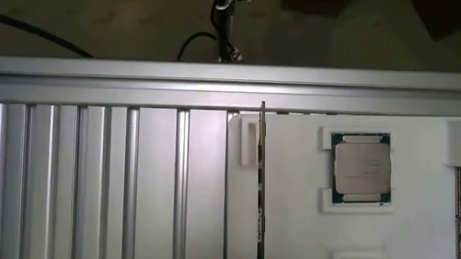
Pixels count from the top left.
<question>Is the processor chip at column 362, row 165's width under 5.9 cm? Yes or no?</question>
<answer>yes</answer>
<question>What's the z-distance of the processor chip at column 362, row 165 from the camera? No need to be exact.</question>
<answer>24 cm</answer>
